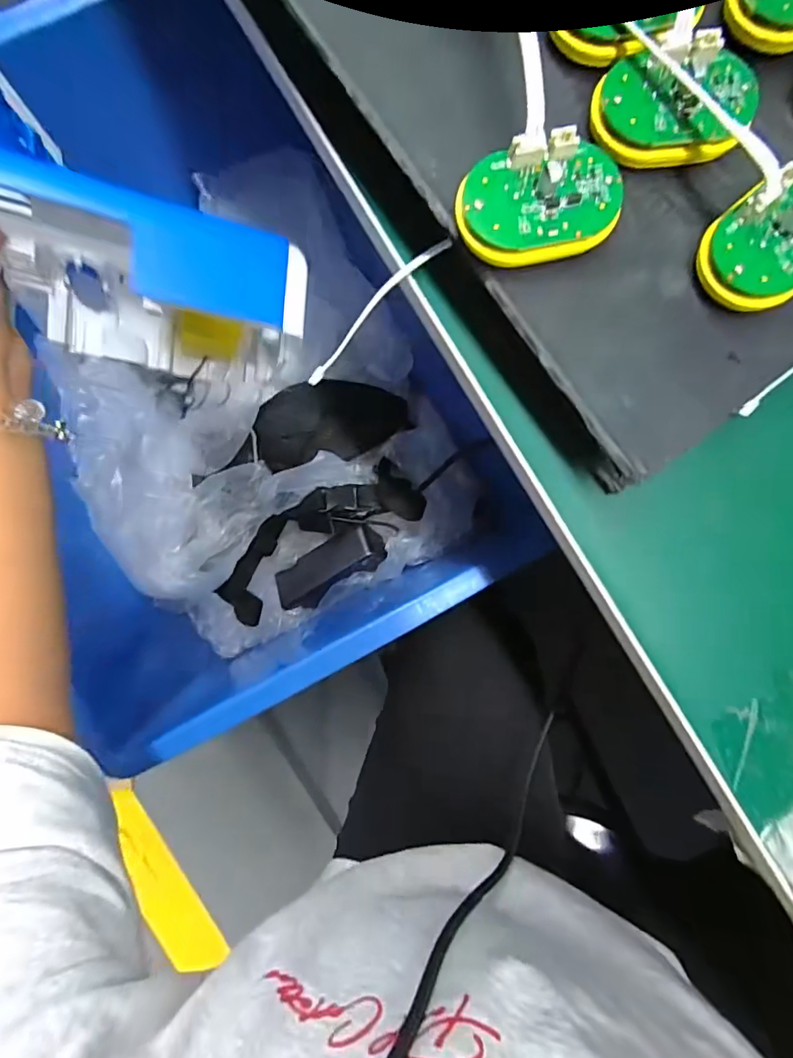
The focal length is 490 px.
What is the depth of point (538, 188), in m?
0.153
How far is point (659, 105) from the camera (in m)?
0.161
